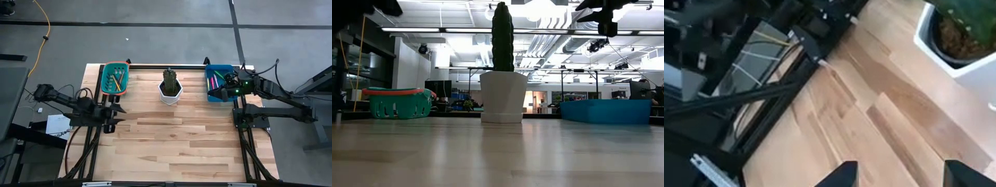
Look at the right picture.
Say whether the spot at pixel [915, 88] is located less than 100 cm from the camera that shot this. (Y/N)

Y.

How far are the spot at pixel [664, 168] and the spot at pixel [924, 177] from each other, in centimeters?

Roughly 313.6 cm.

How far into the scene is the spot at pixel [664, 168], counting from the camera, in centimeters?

Roughly 316.5 cm.

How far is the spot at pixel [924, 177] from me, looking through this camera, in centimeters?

Roughly 44.6 cm.

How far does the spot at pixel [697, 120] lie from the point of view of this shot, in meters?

Roughly 0.863 m.

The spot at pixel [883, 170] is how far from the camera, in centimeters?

Roughly 50.7 cm.

